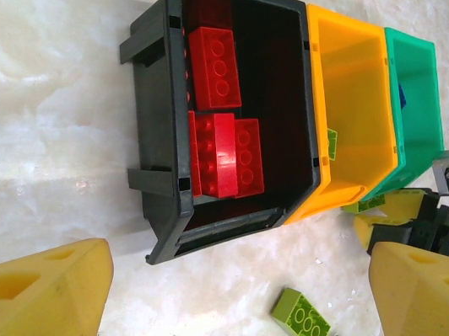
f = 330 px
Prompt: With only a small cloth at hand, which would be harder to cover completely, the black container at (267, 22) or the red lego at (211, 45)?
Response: the black container

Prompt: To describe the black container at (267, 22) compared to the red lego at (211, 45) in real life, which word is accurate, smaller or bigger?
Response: bigger

